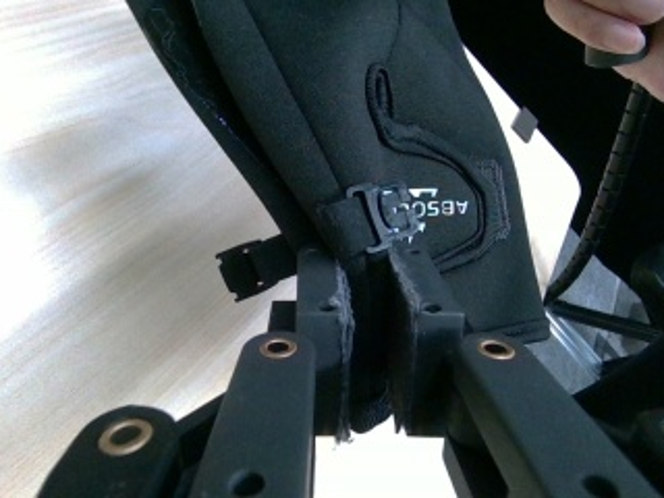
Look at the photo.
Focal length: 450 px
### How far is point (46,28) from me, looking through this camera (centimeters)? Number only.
20.7

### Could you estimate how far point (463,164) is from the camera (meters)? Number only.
0.131

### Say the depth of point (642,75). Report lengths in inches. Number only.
8.2

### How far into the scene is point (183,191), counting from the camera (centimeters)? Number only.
21.0

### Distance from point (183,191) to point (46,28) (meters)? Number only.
0.101

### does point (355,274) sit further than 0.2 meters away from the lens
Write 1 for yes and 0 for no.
0

